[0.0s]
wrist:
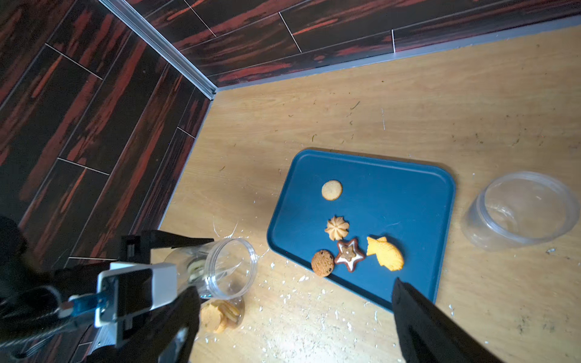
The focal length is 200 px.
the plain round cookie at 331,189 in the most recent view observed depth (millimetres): 406
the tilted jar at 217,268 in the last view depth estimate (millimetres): 218
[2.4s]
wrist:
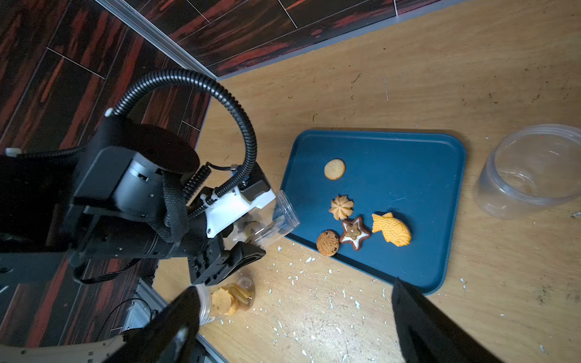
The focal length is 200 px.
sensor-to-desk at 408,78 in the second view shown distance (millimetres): 368
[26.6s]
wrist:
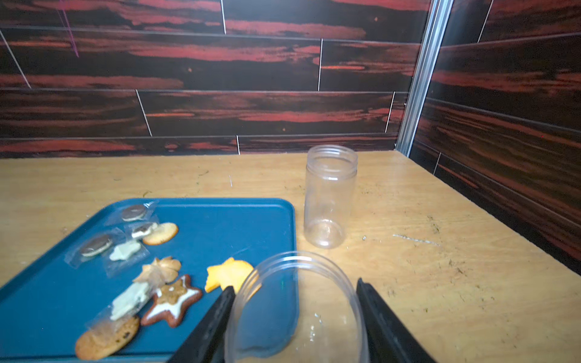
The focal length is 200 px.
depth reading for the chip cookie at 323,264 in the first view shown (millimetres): 357
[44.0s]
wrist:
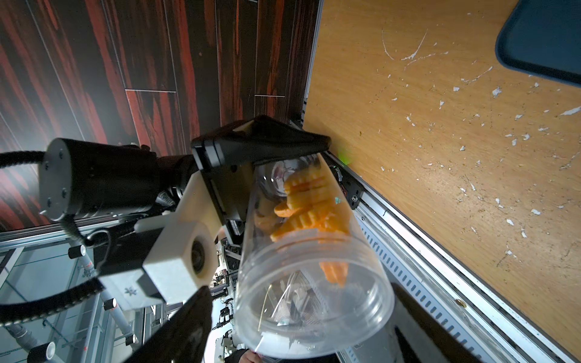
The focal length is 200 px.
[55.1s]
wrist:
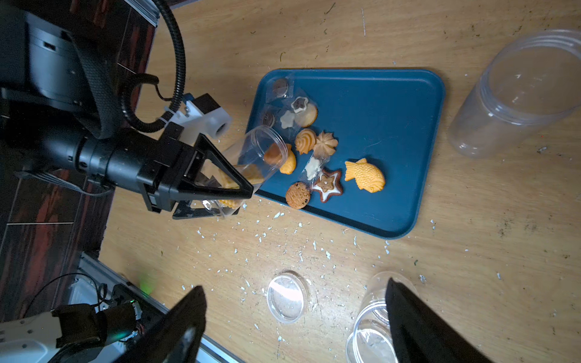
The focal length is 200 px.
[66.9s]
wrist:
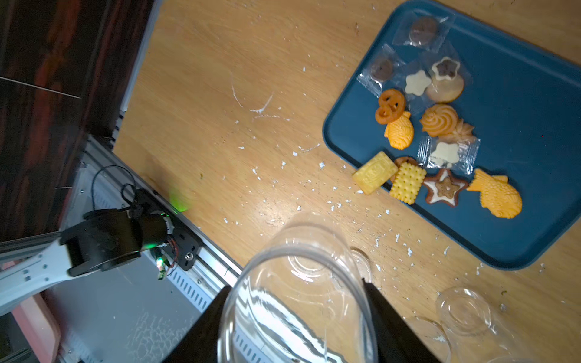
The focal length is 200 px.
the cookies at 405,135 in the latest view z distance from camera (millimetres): 275
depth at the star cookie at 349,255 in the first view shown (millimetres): 340
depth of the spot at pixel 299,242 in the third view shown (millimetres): 291
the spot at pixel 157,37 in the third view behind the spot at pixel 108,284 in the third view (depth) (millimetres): 228
